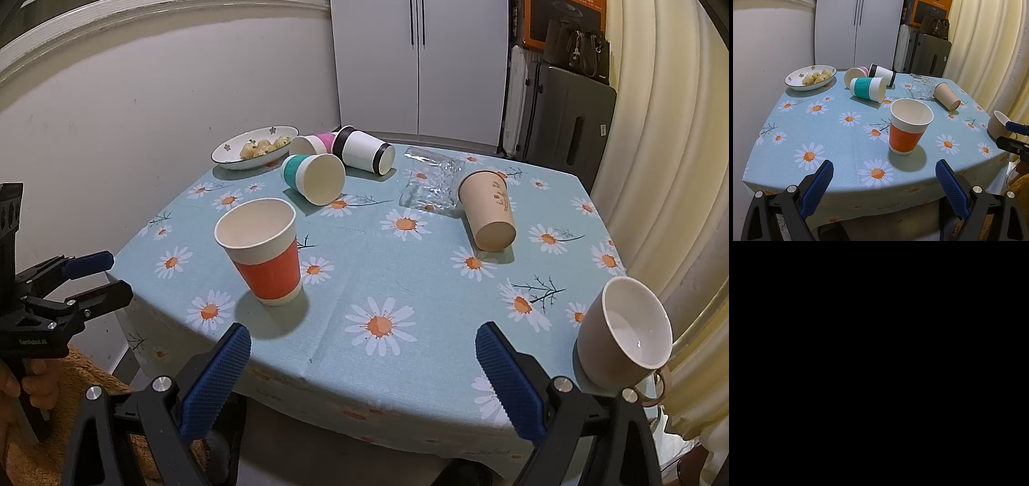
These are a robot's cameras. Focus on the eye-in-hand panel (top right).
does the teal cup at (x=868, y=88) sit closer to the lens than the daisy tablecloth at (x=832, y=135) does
No
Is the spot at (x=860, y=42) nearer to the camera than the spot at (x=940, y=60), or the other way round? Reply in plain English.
That's the spot at (x=940, y=60).
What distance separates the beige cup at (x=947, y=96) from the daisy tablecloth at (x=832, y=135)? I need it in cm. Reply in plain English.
35.7cm or so.
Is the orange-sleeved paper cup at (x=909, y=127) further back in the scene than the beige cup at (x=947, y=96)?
No
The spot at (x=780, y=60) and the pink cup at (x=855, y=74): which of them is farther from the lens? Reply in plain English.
The spot at (x=780, y=60) is farther.
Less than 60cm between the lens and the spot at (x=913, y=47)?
No
